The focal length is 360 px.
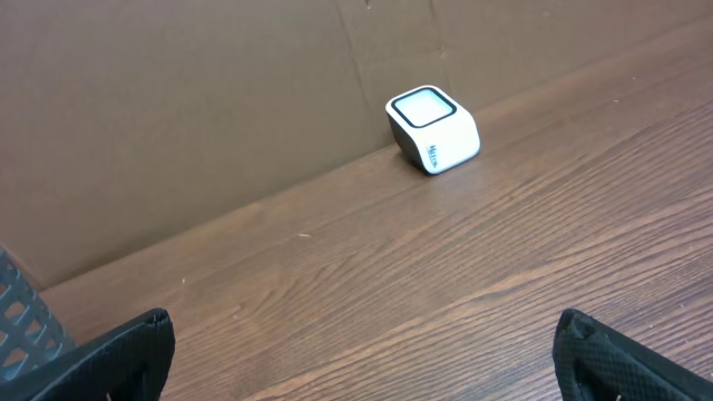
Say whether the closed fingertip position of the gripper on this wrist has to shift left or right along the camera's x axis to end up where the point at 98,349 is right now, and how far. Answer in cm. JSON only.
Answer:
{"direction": "left", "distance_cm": 4.9}

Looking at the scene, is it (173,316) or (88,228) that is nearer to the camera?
(173,316)

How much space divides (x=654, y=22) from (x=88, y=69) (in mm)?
956

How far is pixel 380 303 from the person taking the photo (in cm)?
33.7

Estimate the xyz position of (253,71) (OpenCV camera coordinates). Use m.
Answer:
(-0.161, -0.200, 0.554)

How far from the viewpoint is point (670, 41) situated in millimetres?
637

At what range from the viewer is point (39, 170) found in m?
0.548

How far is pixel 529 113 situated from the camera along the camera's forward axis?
1.893 ft

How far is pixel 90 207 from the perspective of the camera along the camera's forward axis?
0.589 meters

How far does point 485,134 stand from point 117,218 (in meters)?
0.621

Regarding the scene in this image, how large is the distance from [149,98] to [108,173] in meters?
0.143

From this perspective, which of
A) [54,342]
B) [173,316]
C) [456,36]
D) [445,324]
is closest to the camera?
[445,324]

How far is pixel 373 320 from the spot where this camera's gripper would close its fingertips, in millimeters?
239

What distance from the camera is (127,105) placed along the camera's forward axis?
21.11 inches

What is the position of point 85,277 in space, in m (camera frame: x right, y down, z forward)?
(-0.449, 0.125, 0.588)

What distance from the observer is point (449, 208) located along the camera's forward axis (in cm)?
42.8

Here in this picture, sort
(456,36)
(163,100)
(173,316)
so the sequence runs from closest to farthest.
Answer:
(173,316), (163,100), (456,36)

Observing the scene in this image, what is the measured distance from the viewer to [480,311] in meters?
0.294

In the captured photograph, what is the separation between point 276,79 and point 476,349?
0.475 metres

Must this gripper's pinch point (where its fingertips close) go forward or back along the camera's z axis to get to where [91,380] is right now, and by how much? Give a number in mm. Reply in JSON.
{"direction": "back", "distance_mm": 29}

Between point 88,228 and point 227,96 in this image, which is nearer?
point 227,96

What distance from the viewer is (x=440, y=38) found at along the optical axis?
0.592 meters

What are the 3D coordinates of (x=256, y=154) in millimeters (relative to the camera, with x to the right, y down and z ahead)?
(-172, -80, 611)

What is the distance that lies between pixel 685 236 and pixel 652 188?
74 millimetres

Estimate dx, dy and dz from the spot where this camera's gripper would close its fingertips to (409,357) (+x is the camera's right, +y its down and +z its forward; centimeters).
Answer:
(4.1, 8.7, 18.5)

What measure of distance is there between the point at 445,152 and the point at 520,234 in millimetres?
175

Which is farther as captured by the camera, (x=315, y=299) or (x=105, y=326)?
(x=105, y=326)
